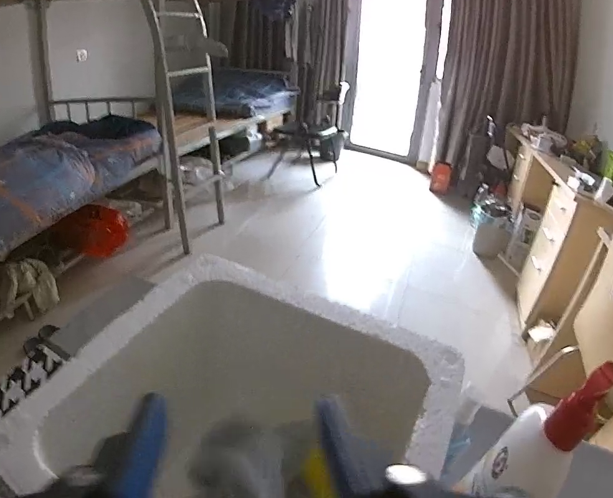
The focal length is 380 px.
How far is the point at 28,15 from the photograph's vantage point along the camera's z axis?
60.30 inches

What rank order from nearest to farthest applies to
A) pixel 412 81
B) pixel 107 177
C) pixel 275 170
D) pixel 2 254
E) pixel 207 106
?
pixel 2 254
pixel 107 177
pixel 207 106
pixel 275 170
pixel 412 81

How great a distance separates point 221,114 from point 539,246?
90.10 inches

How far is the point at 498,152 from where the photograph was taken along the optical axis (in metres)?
2.606

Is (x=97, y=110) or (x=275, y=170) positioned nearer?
(x=97, y=110)

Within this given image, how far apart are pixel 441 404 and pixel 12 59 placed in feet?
8.356

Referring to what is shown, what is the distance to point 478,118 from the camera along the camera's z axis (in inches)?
117.27

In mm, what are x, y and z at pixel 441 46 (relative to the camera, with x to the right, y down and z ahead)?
(1289, -1862, 2999)

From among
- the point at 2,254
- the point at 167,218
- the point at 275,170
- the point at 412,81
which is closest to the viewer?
the point at 2,254

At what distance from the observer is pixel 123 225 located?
1.644 metres

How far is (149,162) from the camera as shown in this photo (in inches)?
67.65

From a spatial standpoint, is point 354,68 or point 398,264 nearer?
point 398,264

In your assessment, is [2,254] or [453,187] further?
[453,187]

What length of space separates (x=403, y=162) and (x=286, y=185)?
57.53 inches

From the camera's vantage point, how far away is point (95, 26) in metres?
2.069

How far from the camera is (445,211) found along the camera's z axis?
276.6 cm

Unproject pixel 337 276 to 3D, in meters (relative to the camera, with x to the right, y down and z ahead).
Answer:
(0.150, 0.132, 1.859)

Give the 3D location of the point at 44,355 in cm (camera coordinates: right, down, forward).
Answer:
(-27.9, 10.9, 32.9)

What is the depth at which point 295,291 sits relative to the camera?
0.707ft

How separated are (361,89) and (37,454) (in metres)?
3.770

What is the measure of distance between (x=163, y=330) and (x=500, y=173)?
9.597ft

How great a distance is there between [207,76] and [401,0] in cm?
232.1

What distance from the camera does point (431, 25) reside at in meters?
2.940
